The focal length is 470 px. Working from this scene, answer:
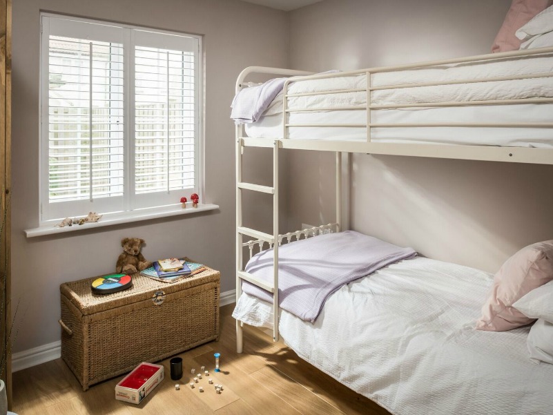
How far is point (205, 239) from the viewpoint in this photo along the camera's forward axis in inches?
139

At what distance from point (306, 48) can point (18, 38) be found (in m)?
2.07

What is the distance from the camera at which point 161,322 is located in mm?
2841

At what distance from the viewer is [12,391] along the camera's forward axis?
250 cm

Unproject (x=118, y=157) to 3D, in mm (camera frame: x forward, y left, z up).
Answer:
(3065, 1025, 322)

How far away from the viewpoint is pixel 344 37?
3.46 m

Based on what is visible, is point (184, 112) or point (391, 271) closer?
point (391, 271)

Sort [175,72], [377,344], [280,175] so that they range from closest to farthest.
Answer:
1. [377,344]
2. [175,72]
3. [280,175]

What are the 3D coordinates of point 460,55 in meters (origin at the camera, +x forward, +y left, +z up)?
(2.77, -1.07, 0.89)

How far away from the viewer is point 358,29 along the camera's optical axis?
3.35m

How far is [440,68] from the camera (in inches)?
75.9

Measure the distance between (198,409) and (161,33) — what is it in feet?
7.70

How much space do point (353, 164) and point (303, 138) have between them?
1.07 metres

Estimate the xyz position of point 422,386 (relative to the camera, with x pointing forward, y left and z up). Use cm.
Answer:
(184, -57, -69)

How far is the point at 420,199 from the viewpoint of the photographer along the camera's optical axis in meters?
3.07

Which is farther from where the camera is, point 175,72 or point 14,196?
point 175,72

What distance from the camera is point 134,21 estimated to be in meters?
2.99

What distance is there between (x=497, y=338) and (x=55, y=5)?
111 inches

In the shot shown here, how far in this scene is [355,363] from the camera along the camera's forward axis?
2115 millimetres

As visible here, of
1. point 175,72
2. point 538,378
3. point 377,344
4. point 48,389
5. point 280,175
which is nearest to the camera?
point 538,378

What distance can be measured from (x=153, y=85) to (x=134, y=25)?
39 cm

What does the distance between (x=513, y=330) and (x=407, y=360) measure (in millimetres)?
444

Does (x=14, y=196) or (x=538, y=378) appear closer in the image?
(x=538, y=378)
